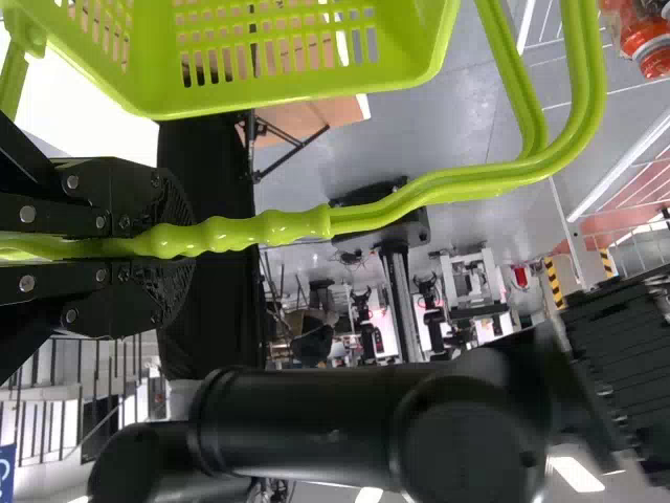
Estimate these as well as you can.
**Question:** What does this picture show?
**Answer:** A black robot gripper holds the handle of a lime green plastic basket in a large indoor workspace with robotic equipment in the background.

**Question:** Tell which is farther away: the green handle near <272, 224> or pixel <16, 333>.
**Answer:** The green handle near <272, 224>

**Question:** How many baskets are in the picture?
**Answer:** There is one basket.

**Question:** Judging from the image, how far is pixel <317, 458> from the green handle near <272, 224>? No need to be exact.
**Answer:** About 16 cm

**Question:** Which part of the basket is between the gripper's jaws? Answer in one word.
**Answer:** Handle

